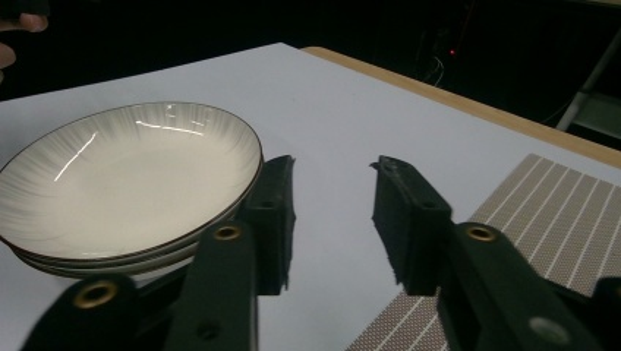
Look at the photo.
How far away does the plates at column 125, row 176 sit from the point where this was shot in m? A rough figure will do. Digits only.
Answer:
0.28
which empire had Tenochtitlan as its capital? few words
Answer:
The Aztec Empire
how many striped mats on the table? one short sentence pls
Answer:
There is one striped mat.
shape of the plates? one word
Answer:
Round
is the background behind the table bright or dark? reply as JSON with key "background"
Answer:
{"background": "dark"}
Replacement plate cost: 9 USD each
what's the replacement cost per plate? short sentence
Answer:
Each replacement plate costs 9 USD.
